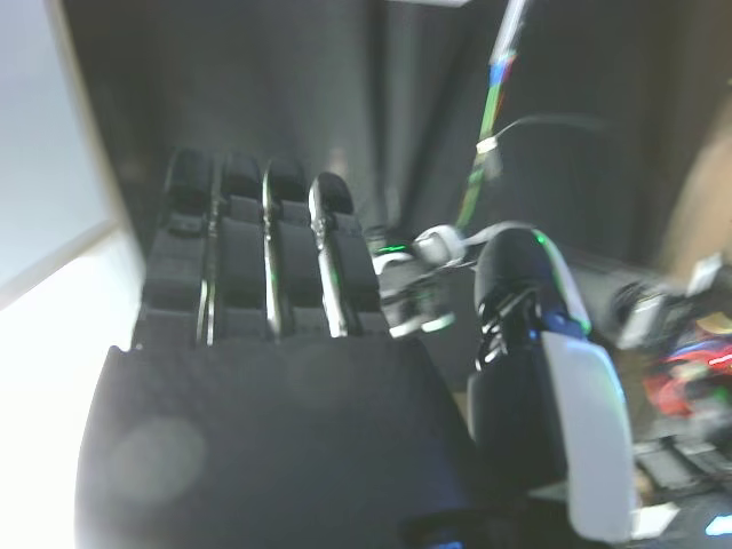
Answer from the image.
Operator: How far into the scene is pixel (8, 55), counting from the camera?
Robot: 20.7 cm
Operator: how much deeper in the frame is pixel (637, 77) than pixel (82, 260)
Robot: 62.7 cm
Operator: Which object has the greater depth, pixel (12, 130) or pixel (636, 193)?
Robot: pixel (636, 193)
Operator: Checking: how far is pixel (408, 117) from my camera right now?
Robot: 74.5 cm
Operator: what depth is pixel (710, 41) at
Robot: 92.0 cm
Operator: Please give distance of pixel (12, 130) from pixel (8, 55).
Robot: 4.6 cm
